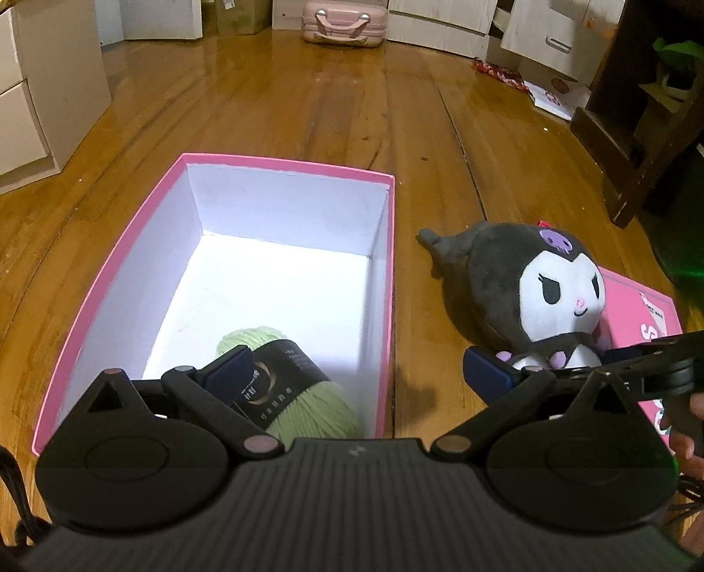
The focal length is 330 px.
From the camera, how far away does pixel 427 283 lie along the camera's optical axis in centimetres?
33.4

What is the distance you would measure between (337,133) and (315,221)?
0.25 metres

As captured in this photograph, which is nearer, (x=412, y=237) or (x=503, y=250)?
(x=503, y=250)

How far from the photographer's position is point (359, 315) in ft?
1.01

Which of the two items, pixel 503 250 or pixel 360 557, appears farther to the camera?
pixel 503 250

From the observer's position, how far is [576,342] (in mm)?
212

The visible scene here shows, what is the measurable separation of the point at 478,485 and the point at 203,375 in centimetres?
8.8

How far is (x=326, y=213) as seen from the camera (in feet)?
1.03

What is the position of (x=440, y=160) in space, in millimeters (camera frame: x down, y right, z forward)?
(-188, 131, 491)

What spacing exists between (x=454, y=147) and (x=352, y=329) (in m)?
0.40

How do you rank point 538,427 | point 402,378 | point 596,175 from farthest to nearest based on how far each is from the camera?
1. point 596,175
2. point 402,378
3. point 538,427

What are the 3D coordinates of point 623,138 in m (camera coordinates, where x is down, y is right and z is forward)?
(-0.377, 0.713, 0.609)

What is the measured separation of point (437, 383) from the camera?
0.888ft

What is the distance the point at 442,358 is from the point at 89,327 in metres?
0.29

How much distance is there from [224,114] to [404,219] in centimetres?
39.3

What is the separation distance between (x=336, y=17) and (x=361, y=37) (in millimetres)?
105

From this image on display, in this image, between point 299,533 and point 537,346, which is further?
point 537,346

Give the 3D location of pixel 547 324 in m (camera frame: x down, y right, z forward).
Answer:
(0.036, 0.150, 0.231)

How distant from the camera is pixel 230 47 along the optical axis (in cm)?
80.2

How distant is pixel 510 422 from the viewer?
6.8 cm

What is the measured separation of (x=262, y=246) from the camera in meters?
0.34

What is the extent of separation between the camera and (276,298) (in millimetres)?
308

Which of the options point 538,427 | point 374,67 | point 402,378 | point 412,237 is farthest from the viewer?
point 374,67
